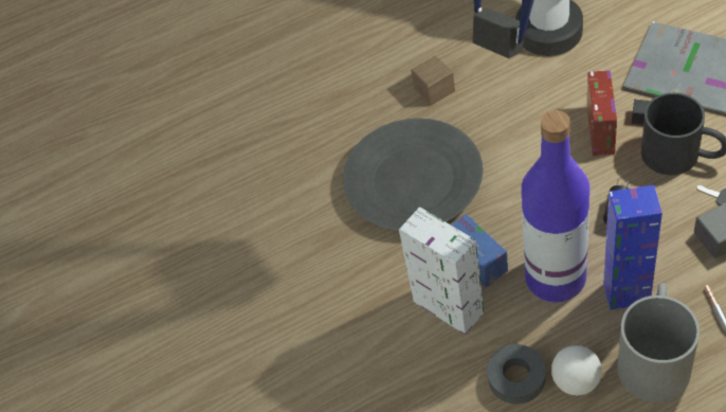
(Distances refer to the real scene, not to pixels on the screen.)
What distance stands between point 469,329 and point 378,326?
0.113 metres

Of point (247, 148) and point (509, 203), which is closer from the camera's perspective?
point (509, 203)

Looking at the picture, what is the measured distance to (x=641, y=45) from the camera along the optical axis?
157.0 centimetres

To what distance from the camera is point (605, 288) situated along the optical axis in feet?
4.425

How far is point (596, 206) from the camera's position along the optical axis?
1433 mm

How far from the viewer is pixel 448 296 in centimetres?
130.1

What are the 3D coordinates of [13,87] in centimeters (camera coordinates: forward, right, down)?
(171.1, -53.4, -18.1)

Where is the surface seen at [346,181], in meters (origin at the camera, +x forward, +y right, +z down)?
(1.492, -0.022, -0.033)

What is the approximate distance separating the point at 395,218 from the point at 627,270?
12.71 inches

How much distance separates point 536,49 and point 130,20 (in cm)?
64.2

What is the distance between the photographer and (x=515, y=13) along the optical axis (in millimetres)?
1654

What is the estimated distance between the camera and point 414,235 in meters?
1.251

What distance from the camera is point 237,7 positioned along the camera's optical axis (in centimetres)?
174.4

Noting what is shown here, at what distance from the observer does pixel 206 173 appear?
5.111 ft

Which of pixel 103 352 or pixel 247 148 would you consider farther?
pixel 247 148

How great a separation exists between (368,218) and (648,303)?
0.387 meters
